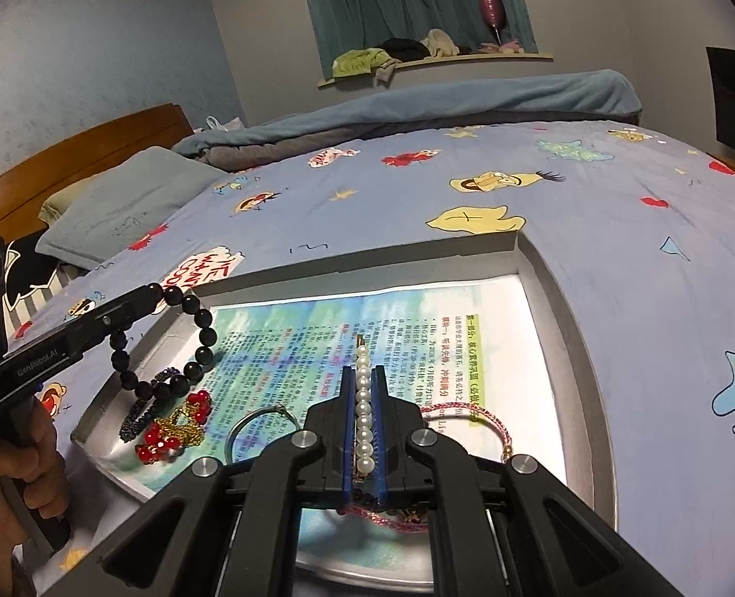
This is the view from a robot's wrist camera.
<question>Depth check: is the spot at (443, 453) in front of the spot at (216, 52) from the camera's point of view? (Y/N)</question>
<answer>Y.</answer>
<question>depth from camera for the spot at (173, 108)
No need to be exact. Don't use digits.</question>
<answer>One hundred thirty-four centimetres.</answer>
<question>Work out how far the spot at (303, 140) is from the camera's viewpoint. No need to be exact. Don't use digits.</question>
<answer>One hundred centimetres.</answer>
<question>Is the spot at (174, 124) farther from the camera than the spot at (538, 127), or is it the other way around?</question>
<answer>The spot at (174, 124).</answer>
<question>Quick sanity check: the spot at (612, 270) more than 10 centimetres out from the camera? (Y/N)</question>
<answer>Y.</answer>
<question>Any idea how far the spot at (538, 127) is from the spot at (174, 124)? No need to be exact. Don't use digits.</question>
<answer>One hundred seventy-five centimetres.</answer>
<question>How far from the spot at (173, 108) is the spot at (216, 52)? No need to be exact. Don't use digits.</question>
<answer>Seventy-nine centimetres.</answer>
